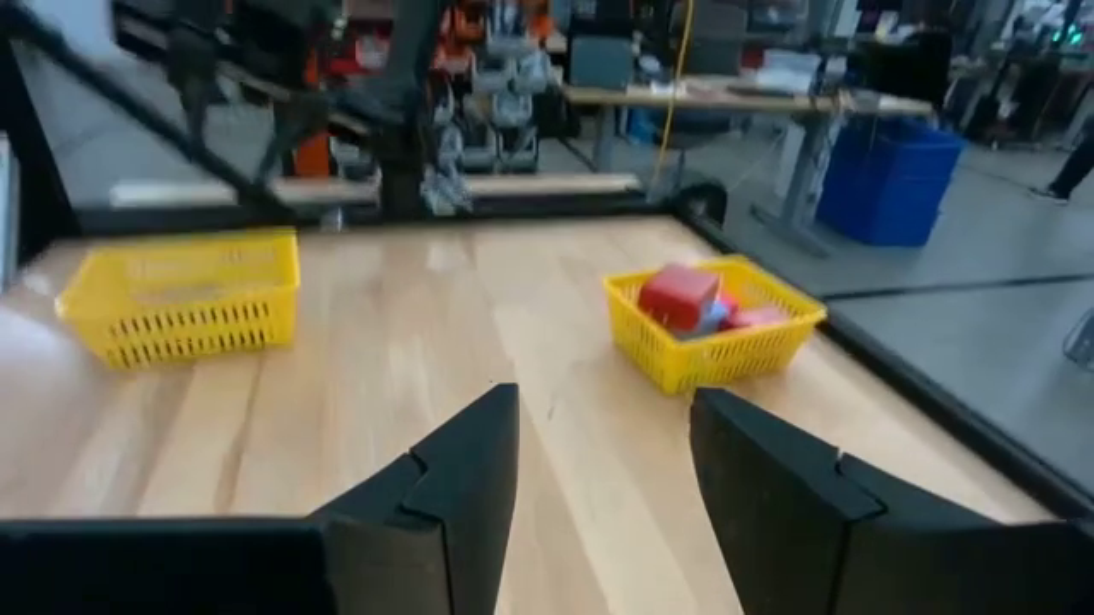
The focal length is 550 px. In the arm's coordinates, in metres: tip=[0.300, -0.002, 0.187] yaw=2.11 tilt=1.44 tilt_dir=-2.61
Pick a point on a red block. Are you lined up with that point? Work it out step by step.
Red block: at (677, 292)
Spot straight below the gripper: below the picture
Error right in the picture ≈ 0.091 m
Error up in the picture ≈ 0.286 m
Picture right, in the arm's axes = (cos(yaw), sin(yaw)) = (cos(2.11), sin(2.11)) = (-0.513, 0.858)
Picture up, in the arm's axes = (-sin(yaw), cos(yaw)) = (-0.858, -0.513)
Move = error right * picture right + error up * picture up = 0.091 * (-0.513, 0.858) + 0.286 * (-0.858, -0.513) = (-0.292, -0.069) m
New position = tip + move = (0.300, -0.002) + (-0.292, -0.069) = (0.008, -0.071) m
Distance to move = sqrt((-0.292)^2 + (-0.069)^2) = 0.300 m
Lined up (within 0.02 m)? 0.300 >= 0.02, so no
